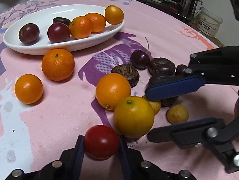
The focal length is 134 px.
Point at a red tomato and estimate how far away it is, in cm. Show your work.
Location: (101, 141)
Edge pixels: (83, 142), (119, 142)
Apparent size = 119 - 83 = 36 px
Real size ≈ 3.0 cm
Depth = focal length × real size / apparent size = 134 × 3.0 / 36 = 11.2 cm
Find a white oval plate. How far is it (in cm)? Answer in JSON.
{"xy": [37, 47], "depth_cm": 15.4}
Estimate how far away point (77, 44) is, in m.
0.168
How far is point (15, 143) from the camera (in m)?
0.119
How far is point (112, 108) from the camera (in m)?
0.132
